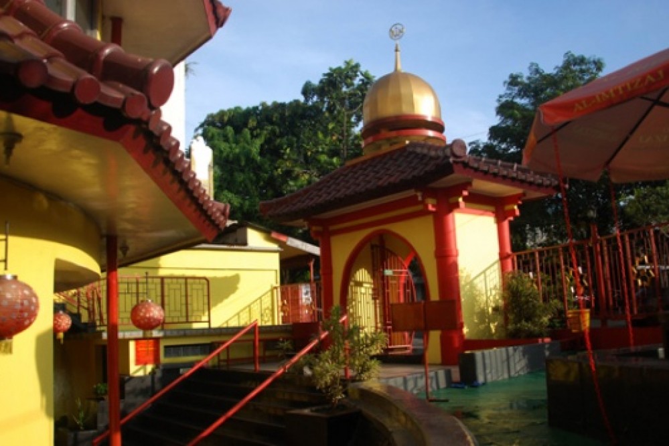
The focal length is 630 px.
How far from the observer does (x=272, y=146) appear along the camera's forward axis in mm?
32094

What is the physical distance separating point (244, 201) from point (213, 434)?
1993 centimetres

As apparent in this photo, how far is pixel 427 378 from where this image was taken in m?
8.26

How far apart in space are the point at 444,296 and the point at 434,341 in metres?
0.92

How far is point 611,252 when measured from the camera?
10.2 meters

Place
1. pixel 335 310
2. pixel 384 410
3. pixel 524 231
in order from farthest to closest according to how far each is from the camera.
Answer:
pixel 524 231 > pixel 335 310 > pixel 384 410

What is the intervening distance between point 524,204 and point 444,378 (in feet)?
47.7

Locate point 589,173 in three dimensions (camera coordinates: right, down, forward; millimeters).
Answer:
(3225, -622, 7914)

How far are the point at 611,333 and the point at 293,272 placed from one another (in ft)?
64.2

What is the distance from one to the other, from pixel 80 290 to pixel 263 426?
829cm

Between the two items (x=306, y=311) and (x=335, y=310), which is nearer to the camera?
(x=335, y=310)

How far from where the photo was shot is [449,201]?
1205 cm

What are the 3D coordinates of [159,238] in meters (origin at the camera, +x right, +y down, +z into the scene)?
(-2.20, 0.20, 7.86)

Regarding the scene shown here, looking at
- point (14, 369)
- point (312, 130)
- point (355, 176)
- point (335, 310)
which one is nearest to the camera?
point (14, 369)

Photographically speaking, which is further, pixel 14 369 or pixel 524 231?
pixel 524 231

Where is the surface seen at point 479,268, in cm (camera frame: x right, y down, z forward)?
(289, 90, 1252)

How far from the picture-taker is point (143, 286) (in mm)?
15984

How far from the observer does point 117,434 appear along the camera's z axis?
22.1ft

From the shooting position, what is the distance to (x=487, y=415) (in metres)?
7.02

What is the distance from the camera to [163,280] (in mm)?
14719

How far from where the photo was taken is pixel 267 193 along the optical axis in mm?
30188

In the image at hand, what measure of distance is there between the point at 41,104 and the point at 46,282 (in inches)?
89.6

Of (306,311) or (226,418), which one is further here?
(306,311)
